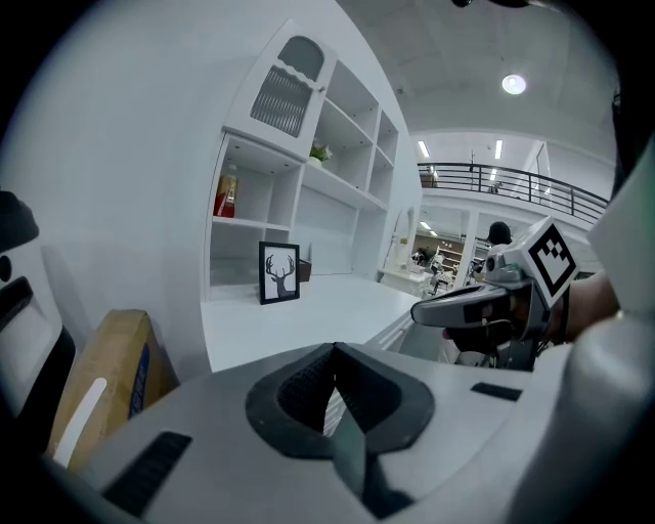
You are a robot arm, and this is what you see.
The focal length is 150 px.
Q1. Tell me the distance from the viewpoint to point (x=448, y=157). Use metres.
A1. about 3.12 m

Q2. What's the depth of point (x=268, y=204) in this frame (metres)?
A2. about 0.67 m

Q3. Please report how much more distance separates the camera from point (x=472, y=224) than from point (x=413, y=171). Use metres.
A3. about 1.12 m

